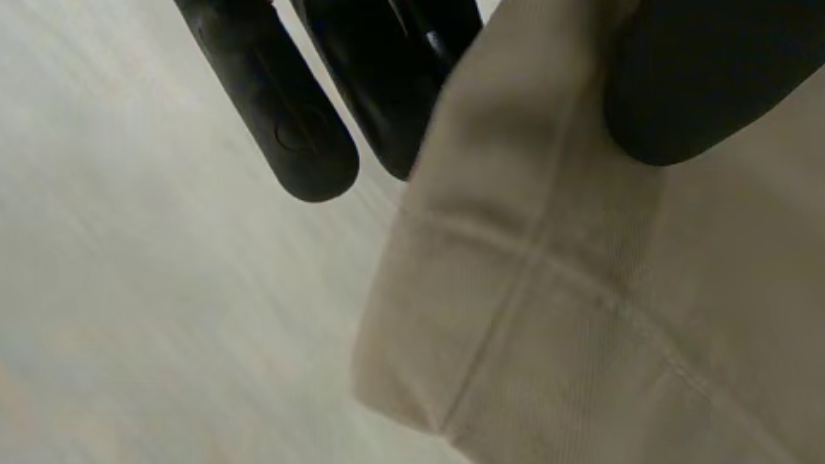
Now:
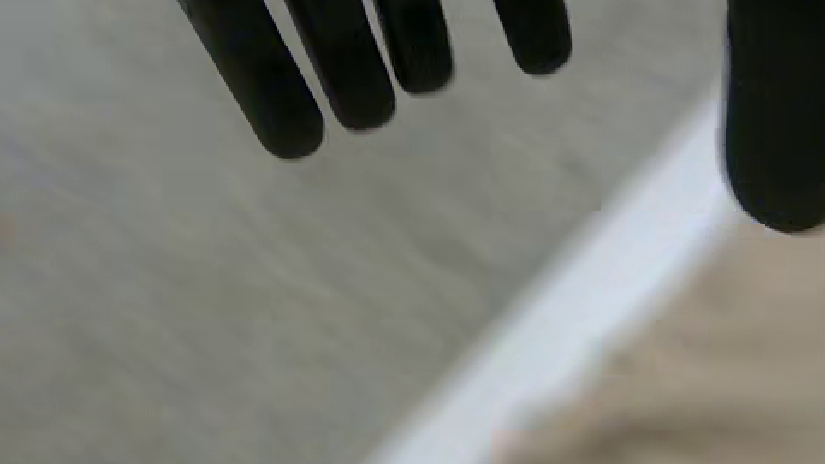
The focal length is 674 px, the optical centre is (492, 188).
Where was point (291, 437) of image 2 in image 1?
out of view
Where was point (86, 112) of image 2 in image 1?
[312, 357]
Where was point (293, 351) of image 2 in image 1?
out of view
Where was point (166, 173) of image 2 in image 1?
[382, 423]
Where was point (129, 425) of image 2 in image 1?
out of view
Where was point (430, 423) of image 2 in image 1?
out of view
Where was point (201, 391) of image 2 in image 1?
out of view
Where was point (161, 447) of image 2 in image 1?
out of view
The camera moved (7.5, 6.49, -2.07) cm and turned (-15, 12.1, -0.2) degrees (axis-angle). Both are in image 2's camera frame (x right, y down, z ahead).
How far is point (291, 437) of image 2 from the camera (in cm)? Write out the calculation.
In image 1: out of view, so can't triangulate
Depth ≈ 64.2 cm
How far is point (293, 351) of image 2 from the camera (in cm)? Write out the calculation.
In image 1: out of view, so can't triangulate
Depth ≈ 64.9 cm
